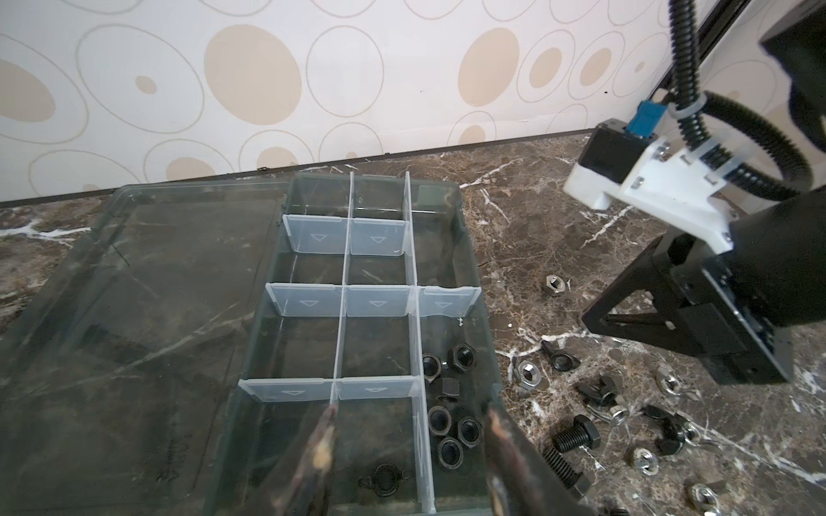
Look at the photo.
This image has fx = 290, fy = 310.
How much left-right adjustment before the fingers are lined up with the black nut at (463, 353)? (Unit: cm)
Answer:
right: 5.0 cm
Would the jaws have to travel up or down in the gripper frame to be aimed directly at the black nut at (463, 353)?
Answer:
down
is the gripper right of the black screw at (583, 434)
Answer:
no
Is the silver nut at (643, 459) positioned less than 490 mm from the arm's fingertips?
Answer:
yes
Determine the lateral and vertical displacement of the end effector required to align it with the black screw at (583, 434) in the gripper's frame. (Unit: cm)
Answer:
right: 14.5 cm / down: 14.5 cm
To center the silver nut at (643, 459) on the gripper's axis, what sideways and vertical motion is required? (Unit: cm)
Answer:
right: 19.9 cm / down: 16.7 cm
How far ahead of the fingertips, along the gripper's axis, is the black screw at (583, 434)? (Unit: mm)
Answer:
90 mm
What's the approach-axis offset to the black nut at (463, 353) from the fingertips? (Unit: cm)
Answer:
14.3 cm
